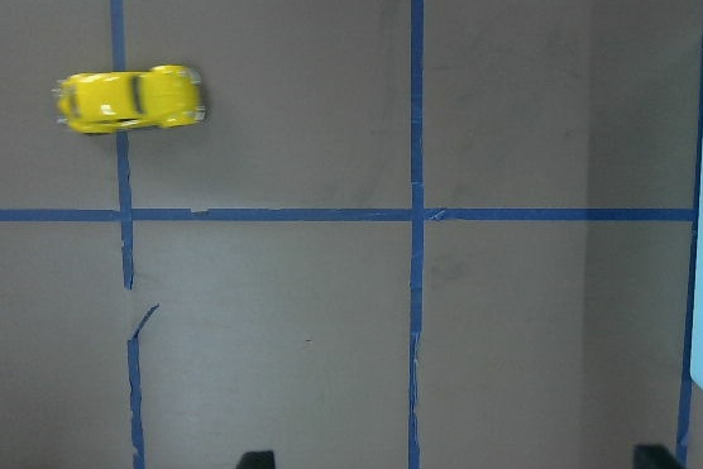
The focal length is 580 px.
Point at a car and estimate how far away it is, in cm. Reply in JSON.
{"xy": [96, 103], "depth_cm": 45.3}
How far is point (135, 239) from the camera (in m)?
0.497
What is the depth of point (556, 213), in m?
0.496
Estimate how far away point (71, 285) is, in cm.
50.1
